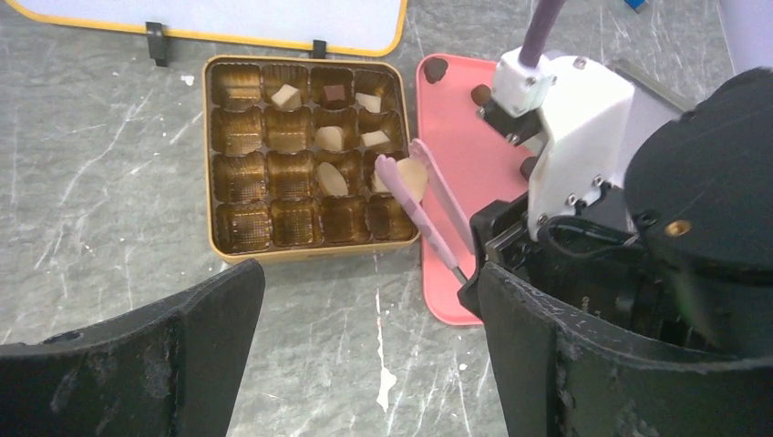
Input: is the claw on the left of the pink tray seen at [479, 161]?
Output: yep
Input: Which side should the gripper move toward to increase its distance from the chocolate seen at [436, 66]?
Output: left
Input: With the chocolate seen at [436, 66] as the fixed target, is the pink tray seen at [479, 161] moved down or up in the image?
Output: up
